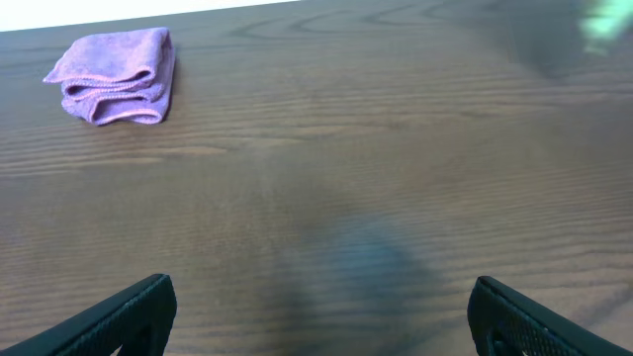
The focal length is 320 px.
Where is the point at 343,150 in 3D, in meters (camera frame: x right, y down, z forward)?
(0.024, -0.026, 0.307)

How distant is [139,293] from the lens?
79 millimetres

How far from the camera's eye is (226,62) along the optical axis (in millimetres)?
418

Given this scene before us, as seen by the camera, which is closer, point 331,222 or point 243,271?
point 243,271

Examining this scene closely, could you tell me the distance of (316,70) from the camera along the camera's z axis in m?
0.398

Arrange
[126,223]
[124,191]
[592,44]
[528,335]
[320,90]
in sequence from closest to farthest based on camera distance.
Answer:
[528,335] < [126,223] < [124,191] < [320,90] < [592,44]

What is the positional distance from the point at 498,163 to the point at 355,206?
141 millimetres

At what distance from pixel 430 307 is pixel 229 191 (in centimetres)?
18.1

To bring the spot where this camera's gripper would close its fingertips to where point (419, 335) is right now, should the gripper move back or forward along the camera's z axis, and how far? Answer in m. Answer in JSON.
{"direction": "forward", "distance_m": 0.104}

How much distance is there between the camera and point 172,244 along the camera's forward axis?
0.248 m

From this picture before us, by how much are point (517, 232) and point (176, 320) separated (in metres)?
0.254

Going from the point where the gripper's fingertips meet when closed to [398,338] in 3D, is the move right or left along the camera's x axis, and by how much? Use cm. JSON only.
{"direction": "right", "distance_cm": 5.0}

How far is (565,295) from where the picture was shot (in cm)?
21.3

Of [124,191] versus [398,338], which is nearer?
[398,338]

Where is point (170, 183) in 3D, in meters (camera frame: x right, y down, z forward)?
(-0.133, 0.004, 0.287)

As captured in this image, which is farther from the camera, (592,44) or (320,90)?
(592,44)

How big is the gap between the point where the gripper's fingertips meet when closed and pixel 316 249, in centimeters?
14.7

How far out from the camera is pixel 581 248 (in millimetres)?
234

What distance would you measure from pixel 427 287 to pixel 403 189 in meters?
0.086

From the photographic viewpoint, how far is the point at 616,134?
30.9 centimetres

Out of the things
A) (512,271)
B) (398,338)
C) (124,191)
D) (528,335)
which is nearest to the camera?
(528,335)

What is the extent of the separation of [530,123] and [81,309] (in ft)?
1.372

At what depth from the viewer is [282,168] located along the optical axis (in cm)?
29.4

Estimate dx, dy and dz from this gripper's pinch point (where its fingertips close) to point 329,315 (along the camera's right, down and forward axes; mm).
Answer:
(8, 56, 114)

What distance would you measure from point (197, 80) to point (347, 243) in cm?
28.3

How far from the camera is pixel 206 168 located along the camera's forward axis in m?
0.298

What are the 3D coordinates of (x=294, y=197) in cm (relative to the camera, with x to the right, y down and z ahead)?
(-2.1, 1.6, 27.3)
